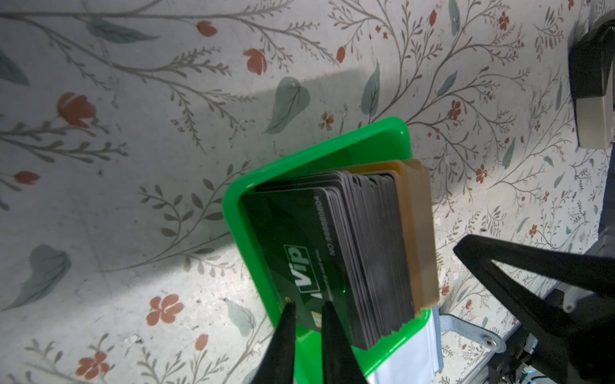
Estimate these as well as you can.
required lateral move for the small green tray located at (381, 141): right
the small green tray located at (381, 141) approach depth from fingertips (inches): 2.0
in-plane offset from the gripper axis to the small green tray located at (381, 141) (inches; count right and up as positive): [1.6, 2.3]
